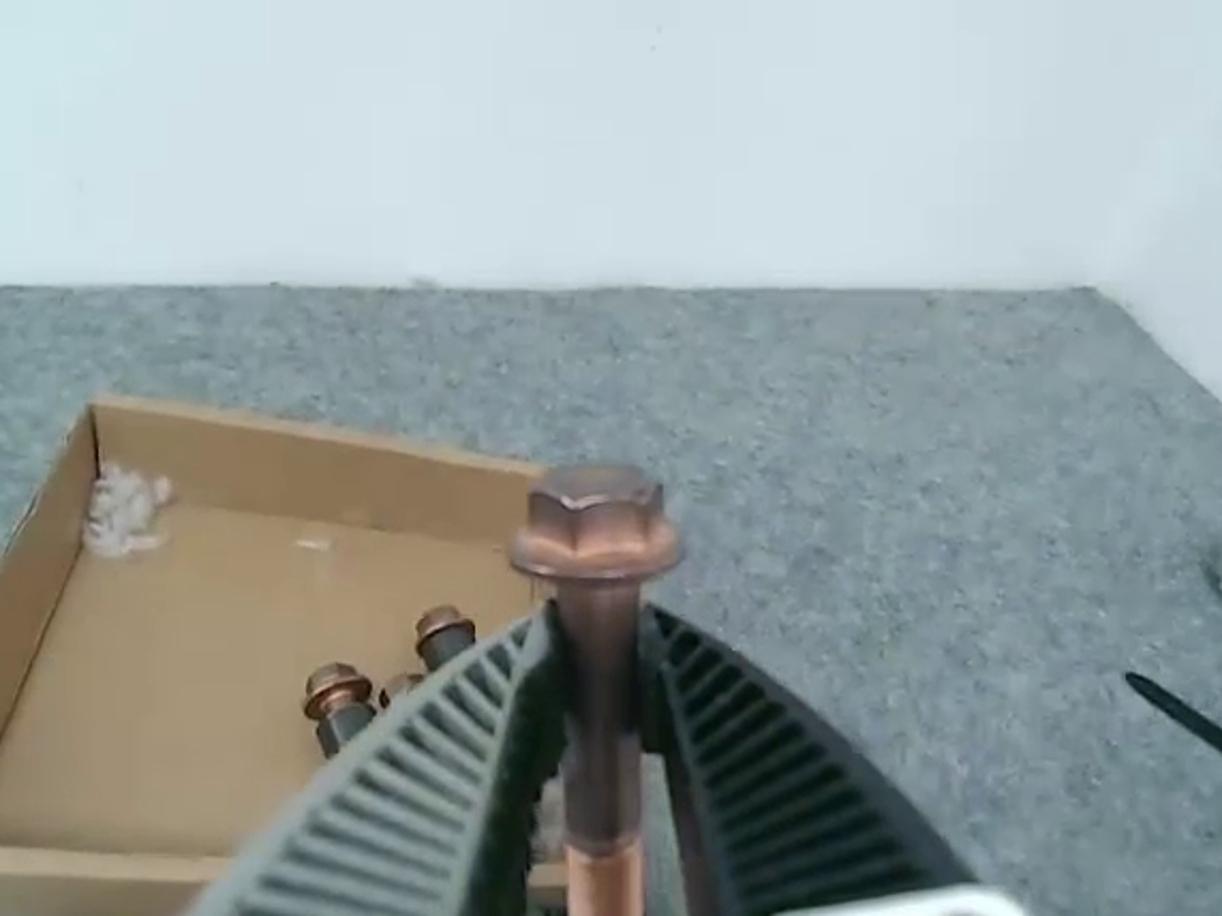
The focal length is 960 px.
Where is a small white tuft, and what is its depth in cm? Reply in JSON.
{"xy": [123, 508], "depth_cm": 31.3}
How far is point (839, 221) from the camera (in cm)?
57.0
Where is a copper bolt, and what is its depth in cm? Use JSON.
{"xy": [598, 709], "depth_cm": 11.7}
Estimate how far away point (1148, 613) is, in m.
0.465
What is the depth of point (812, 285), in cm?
59.6
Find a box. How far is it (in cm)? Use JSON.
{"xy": [212, 621], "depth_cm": 30.9}
